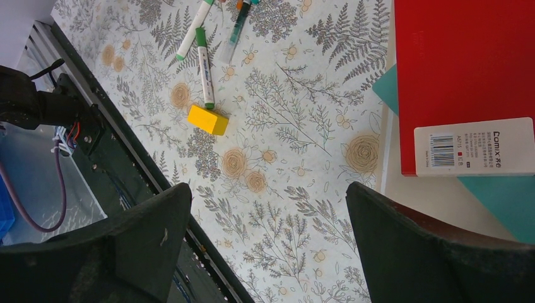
How far do the fingertips need to slide left or right to match up with the teal folder? Tell me briefly.
=> Just about 194 mm right.
Camera distance of the teal folder? Answer in a sentence.
=> The camera is 222 mm from the teal folder.
